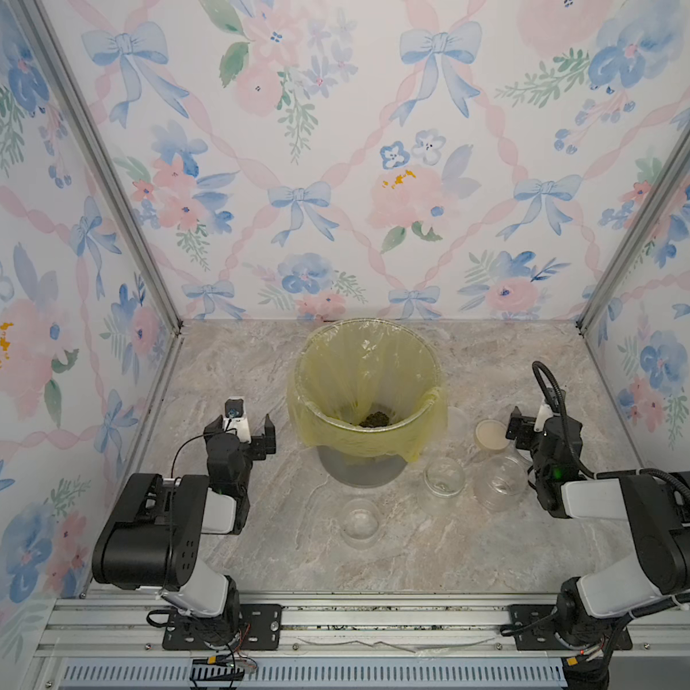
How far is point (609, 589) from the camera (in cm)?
59.1
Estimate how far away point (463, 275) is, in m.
1.159
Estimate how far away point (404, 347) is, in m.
0.848
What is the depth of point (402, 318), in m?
1.274
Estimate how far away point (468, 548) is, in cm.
85.0
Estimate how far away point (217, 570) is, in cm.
82.7
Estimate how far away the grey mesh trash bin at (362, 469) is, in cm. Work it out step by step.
Physical size ≈ 17.3 cm
Edges: (323, 465), (401, 473)
Size in pixels = √((401 − 323)² + (473 − 465)²) = 78 px
Focal length ≈ 430 px
Distance from the camera = focal length × physical size ÷ size in pixels = 430 × 17.3 ÷ 78 = 95.4 cm
